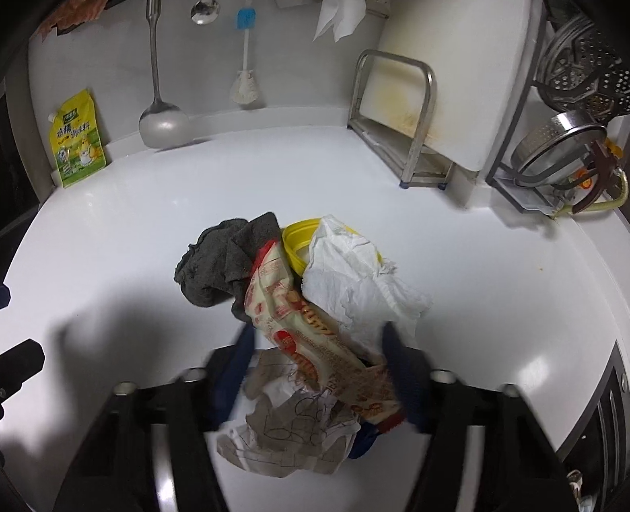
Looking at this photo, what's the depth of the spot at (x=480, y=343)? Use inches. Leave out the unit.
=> 6.6
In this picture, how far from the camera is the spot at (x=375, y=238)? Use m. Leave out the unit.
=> 0.236
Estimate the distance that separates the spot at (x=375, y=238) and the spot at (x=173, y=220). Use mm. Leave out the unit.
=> 212
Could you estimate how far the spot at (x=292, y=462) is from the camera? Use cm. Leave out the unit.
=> 9.2
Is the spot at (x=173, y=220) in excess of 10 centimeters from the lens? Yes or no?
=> yes
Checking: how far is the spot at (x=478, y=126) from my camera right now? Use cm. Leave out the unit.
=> 18.0
